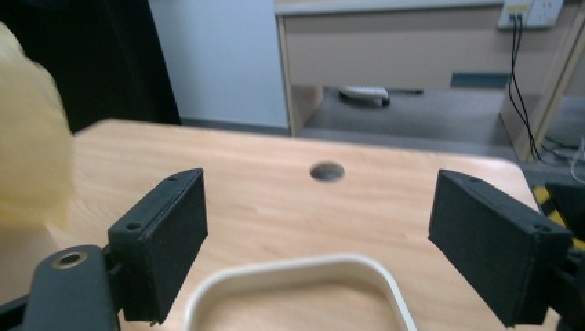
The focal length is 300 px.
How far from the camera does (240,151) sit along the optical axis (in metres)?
0.508

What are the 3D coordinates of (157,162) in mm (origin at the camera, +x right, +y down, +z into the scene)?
(-226, -6, 505)

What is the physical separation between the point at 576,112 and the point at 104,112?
232.4 cm

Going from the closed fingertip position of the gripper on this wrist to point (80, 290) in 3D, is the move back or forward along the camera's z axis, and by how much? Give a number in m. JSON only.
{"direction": "back", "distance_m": 0.061}

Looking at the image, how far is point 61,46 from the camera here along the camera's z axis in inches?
52.26

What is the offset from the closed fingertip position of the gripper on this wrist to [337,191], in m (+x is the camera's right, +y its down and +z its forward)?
(0.051, 0.027, 0.283)

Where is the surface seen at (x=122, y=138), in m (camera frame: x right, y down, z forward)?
(-0.339, -0.053, 0.596)

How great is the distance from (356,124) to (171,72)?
46.29 inches

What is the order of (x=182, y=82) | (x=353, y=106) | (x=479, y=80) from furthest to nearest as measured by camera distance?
1. (x=353, y=106)
2. (x=182, y=82)
3. (x=479, y=80)

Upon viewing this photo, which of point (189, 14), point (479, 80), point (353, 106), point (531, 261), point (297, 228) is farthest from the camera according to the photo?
point (353, 106)

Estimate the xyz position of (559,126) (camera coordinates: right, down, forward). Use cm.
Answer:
(120.5, -17.6, 133.9)

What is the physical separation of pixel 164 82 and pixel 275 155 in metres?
1.319

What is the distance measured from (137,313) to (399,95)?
88.84 inches

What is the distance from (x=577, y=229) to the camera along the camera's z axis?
3.429 feet

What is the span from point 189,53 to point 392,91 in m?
1.399

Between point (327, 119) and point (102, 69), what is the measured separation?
1.274m

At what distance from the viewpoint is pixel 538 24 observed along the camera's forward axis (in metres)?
1.077

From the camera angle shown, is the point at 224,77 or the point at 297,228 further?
the point at 224,77

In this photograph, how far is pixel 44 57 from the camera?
1288 mm

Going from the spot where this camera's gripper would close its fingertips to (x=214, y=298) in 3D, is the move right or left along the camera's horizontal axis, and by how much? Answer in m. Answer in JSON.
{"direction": "left", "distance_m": 0.079}

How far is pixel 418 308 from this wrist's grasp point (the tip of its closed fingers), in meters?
0.207

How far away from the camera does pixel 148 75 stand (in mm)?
1540

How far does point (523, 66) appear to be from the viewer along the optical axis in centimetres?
117.2

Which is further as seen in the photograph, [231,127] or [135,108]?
[231,127]

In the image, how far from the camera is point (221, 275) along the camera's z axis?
10.35 inches

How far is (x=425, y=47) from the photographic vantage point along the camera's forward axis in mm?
1268

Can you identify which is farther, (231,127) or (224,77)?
(231,127)
